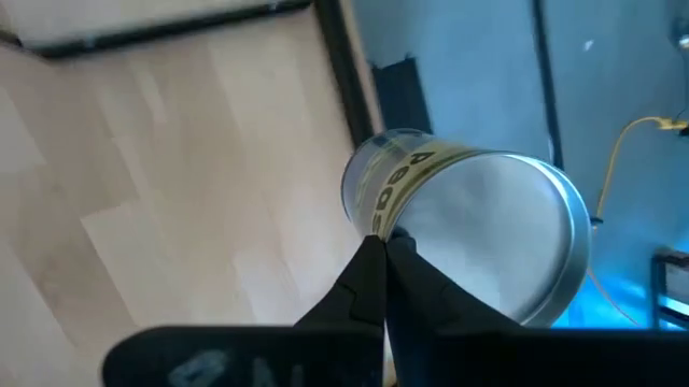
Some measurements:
Of the point at 64,175 and the tan can at 473,232, is the latter farther from the camera?
=> no
which one closer to camera, the point at 455,74 or the point at 452,309? Answer in a sentence.
=> The point at 452,309 is in front.
How far is it from the point at 51,237 over to the tan can at 473,232? Tell me briefly.
=> Roughly 31.2 centimeters in a straight line.
Give me the range from the camera to the point at 399,264. Tell me briefly.
=> Somewhere near 8.0 centimeters.
